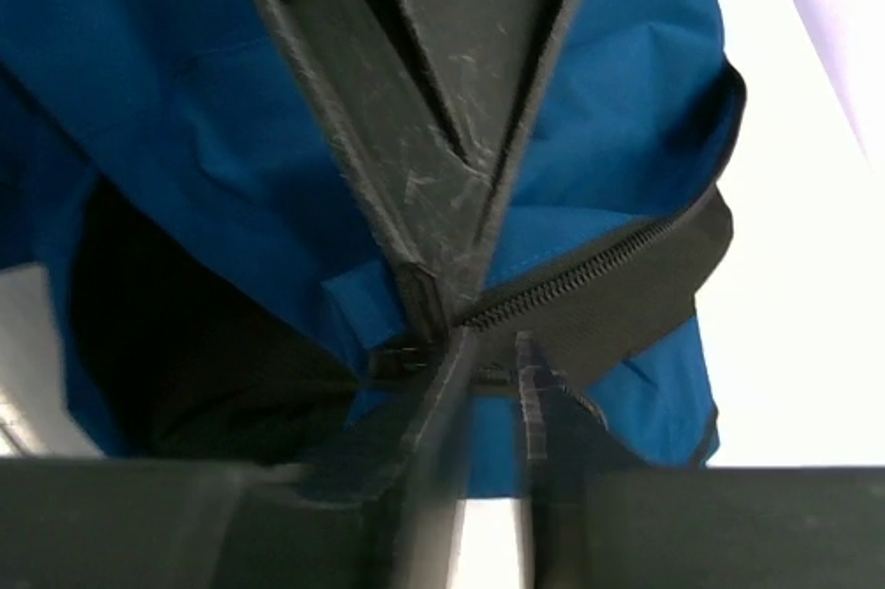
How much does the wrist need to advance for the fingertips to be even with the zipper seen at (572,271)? 26 mm
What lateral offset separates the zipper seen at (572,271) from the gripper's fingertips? right: 19 mm
